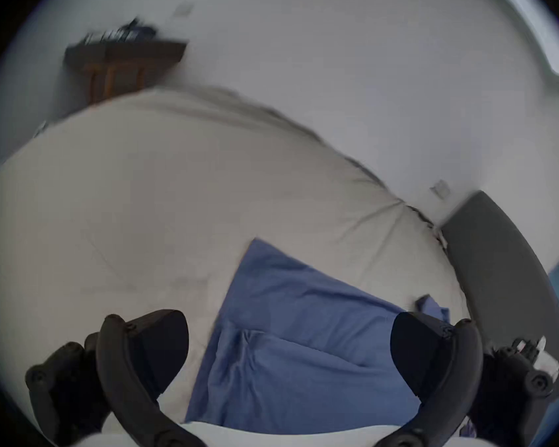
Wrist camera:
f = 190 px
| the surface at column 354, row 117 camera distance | 894mm |
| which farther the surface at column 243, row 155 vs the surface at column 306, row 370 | The surface at column 243, row 155 |
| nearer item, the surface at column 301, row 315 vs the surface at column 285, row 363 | The surface at column 285, row 363 |
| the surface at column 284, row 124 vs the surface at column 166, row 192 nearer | The surface at column 166, row 192 |
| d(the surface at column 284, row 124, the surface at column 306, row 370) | 1131mm |
